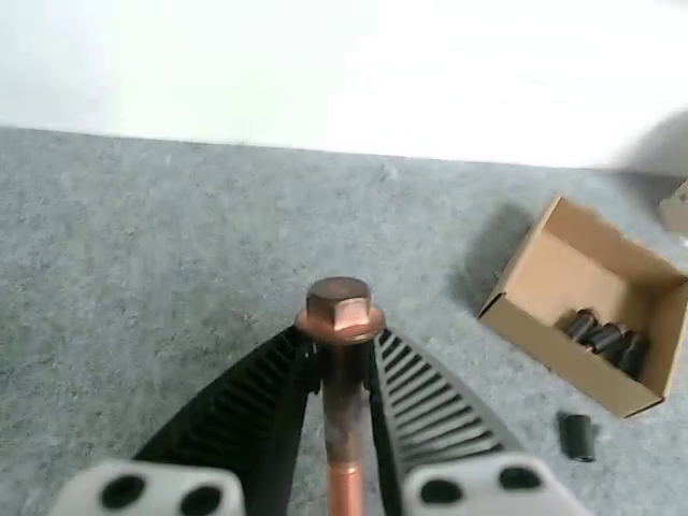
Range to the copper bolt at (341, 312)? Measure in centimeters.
11.0
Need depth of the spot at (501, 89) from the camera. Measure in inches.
19.1
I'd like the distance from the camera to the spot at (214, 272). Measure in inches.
16.4
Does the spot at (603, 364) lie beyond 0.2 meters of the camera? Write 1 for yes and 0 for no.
1
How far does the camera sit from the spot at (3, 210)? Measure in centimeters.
40.9
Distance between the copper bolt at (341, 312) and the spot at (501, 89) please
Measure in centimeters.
44.5
